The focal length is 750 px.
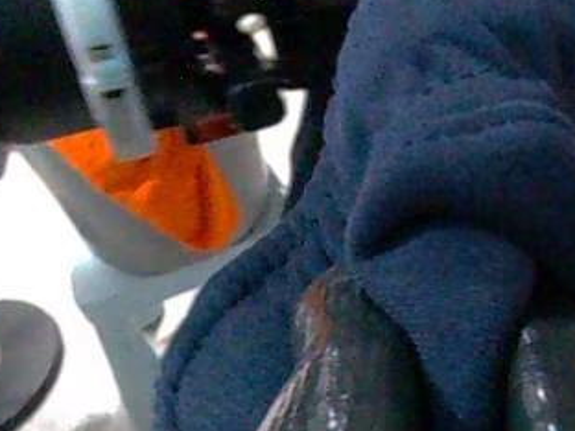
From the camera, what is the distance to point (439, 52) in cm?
9.5

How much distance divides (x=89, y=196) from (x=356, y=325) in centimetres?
78.2

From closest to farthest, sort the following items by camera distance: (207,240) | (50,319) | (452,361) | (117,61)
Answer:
(452,361)
(117,61)
(207,240)
(50,319)

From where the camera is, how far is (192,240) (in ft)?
2.65

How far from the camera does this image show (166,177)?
736 millimetres

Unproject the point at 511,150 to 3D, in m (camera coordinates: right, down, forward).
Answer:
(0.022, -0.007, 0.073)

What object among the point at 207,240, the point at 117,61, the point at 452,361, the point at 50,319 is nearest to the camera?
the point at 452,361

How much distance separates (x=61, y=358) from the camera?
121.3 centimetres

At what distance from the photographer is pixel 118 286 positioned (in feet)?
3.00

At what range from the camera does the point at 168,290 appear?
91.9 centimetres

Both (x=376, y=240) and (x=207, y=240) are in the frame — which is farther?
(x=207, y=240)

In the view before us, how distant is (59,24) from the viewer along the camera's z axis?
17.6cm

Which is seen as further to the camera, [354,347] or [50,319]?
[50,319]

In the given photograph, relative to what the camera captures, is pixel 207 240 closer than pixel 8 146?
No

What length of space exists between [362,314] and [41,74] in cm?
13.3

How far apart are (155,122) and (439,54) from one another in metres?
0.11

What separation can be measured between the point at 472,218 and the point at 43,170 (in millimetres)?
793

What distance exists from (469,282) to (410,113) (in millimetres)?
27

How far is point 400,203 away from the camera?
0.252 ft

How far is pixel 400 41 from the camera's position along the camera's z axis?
10.0 cm

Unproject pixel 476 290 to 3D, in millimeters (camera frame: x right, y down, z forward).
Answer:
(17, 7, 67)

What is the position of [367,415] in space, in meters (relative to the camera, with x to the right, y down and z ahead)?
(0.007, 0.016, 0.060)
